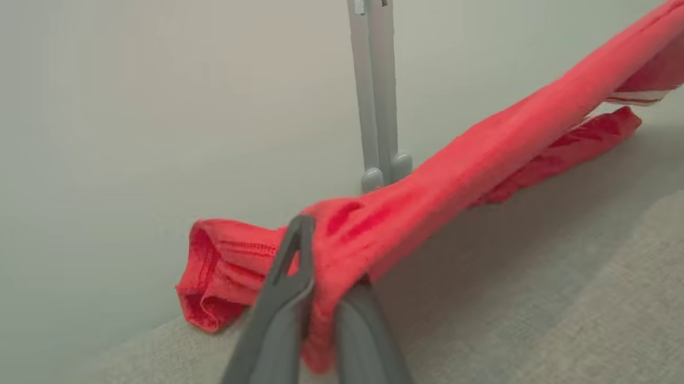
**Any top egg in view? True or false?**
False

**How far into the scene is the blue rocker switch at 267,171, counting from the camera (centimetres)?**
Not in this picture

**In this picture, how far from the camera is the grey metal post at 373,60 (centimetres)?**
56.0

